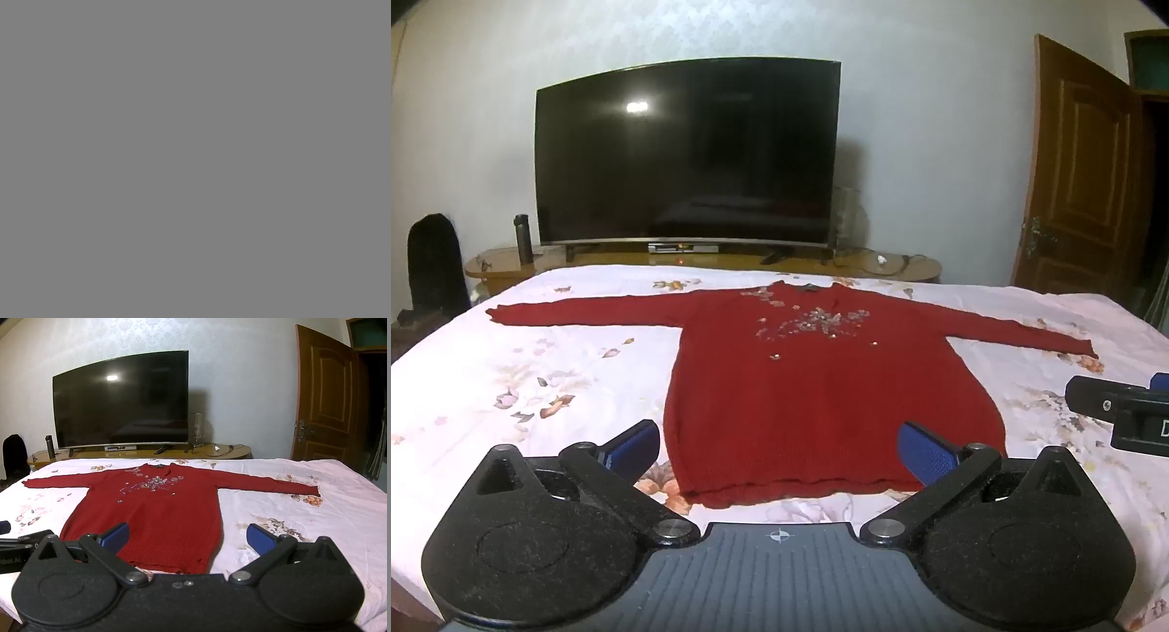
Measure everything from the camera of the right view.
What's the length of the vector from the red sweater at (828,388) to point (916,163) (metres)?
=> 1.326m
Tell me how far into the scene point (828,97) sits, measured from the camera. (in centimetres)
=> 104.0cm
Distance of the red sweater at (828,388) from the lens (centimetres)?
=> 44.1cm
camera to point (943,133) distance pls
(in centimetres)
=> 128.9cm
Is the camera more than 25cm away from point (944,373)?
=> Yes
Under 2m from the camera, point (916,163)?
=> Yes
